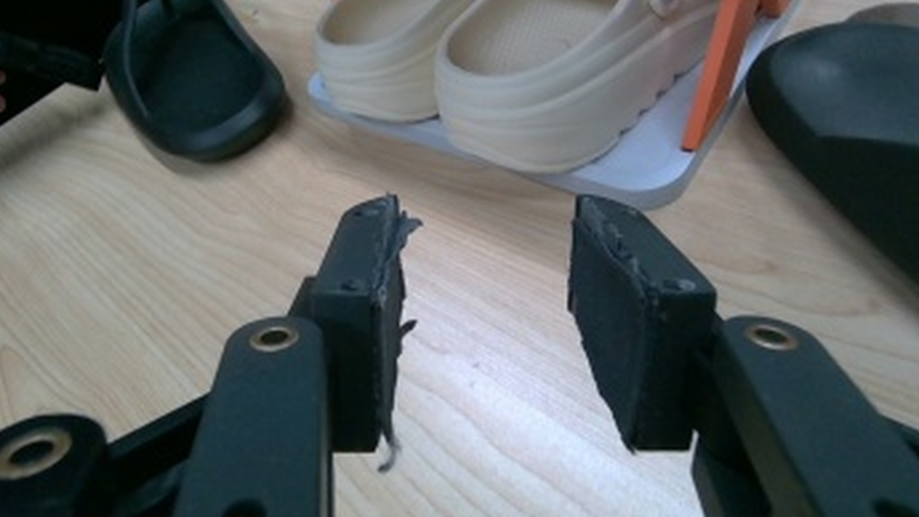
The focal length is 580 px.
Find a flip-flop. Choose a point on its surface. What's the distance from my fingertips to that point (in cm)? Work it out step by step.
Where the fingertips would meet: at (486, 246), depth: about 11.2 cm
Flip-flop: at (195, 86), depth: about 39.5 cm
Forward = object depth - fingertip depth = 39.5 - 11.2 = 28.3 cm
Right of the fingertips: about -17.6 cm
Down from the fingertips: about -9.3 cm
Total distance = sqrt(forward^2 + right^2 + down^2) = sqrt(28.3^2 + (-17.6)^2 + (-9.3)^2) = 34.6 cm
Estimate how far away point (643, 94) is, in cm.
26.1
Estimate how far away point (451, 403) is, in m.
0.214
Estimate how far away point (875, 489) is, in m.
0.048
